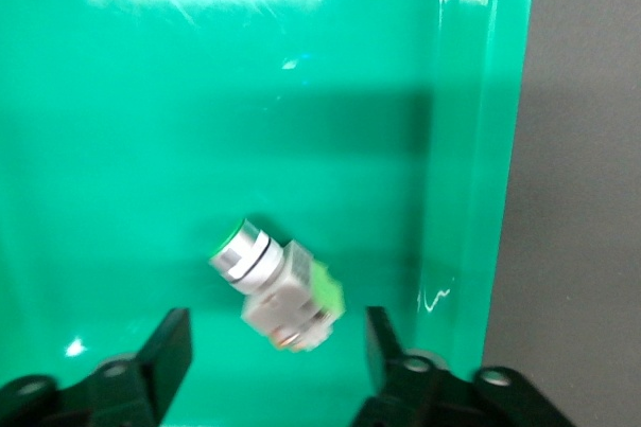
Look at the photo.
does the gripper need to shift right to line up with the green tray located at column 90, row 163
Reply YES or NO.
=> NO.
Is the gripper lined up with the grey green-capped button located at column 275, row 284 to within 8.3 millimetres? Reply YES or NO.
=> NO.
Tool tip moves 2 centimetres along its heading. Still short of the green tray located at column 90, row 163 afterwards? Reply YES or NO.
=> YES.
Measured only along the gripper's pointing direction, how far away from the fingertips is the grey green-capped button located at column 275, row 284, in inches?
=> Around 0.7 inches.
